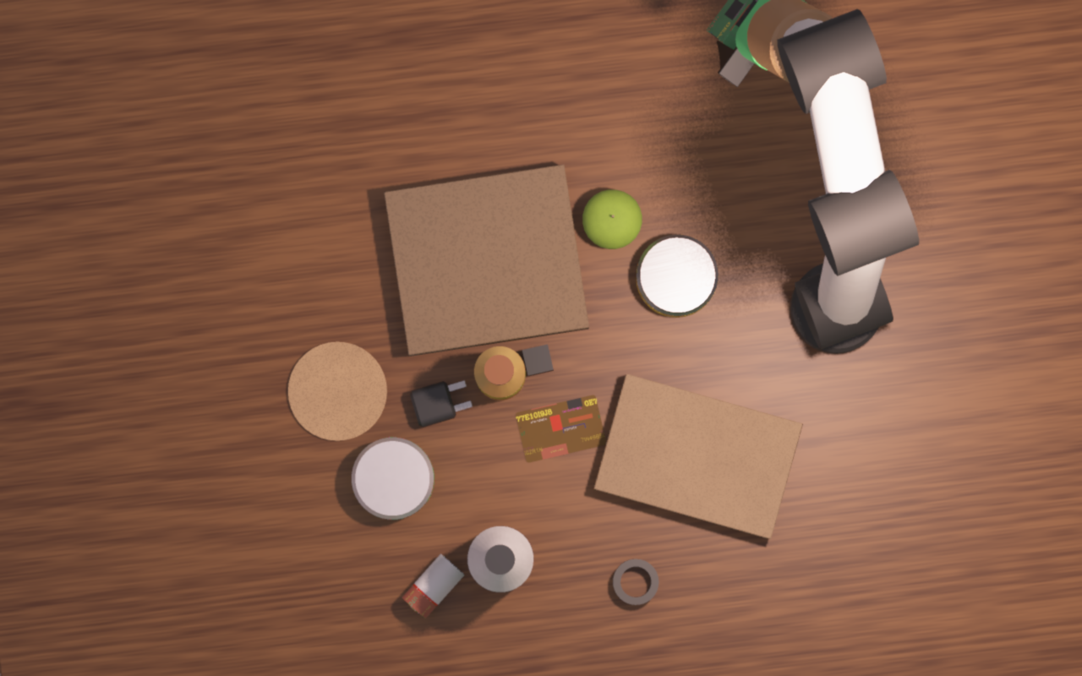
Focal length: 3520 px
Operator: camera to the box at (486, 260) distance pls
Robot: ~365 cm.
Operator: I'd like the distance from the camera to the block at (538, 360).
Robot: ~365 cm.
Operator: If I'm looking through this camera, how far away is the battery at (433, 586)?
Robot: ~363 cm.
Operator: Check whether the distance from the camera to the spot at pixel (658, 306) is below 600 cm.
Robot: Yep.
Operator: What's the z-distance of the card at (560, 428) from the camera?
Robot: ~367 cm.
